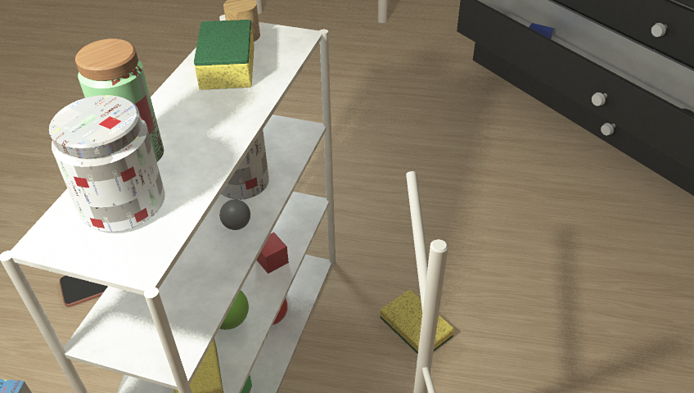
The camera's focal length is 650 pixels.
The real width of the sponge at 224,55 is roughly 3 in.
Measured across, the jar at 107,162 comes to 3 in.
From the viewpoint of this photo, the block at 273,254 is 39 in away.
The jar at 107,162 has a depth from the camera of 22 in.
